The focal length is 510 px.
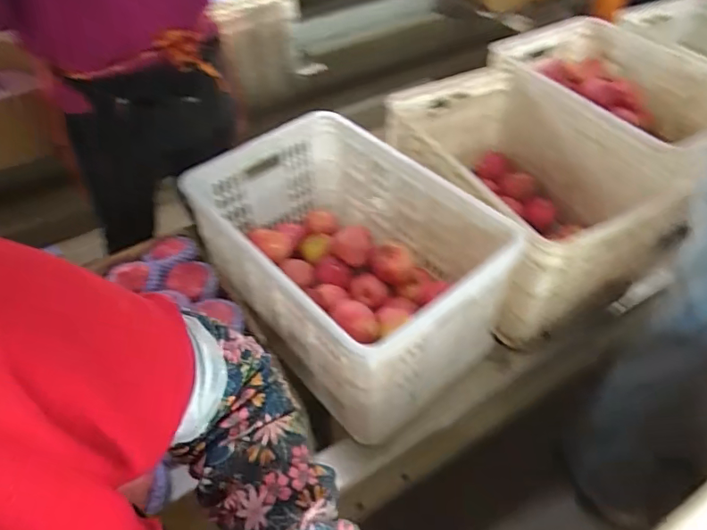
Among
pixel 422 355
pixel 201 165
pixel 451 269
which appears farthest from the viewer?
pixel 451 269

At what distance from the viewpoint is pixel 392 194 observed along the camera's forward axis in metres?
1.04

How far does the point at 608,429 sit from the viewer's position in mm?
1010

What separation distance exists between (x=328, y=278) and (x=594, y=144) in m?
0.66

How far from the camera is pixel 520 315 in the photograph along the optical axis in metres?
0.92

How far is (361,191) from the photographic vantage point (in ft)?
3.68

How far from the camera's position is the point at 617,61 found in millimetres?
1326

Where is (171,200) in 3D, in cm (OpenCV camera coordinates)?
(-57.5, -20.5, 161.7)

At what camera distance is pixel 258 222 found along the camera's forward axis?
3.602 feet

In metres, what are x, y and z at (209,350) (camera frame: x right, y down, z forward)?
(-0.098, 0.058, 0.347)

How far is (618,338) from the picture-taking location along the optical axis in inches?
43.99

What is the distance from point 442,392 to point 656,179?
0.61 metres

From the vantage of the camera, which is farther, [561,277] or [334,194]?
[334,194]

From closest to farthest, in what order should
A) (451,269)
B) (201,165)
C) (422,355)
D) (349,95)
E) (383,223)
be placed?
(422,355), (201,165), (451,269), (383,223), (349,95)

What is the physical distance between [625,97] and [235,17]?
3.200 feet

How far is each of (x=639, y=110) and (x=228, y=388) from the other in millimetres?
1331

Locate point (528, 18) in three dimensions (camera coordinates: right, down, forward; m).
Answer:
(0.753, -1.066, 2.206)

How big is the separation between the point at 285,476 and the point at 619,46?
1.39 meters

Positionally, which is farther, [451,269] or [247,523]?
[451,269]

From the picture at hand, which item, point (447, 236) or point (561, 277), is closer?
point (561, 277)

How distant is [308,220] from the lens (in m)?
1.18

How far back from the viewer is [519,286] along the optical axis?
87.5 cm

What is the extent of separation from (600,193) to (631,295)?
0.796ft
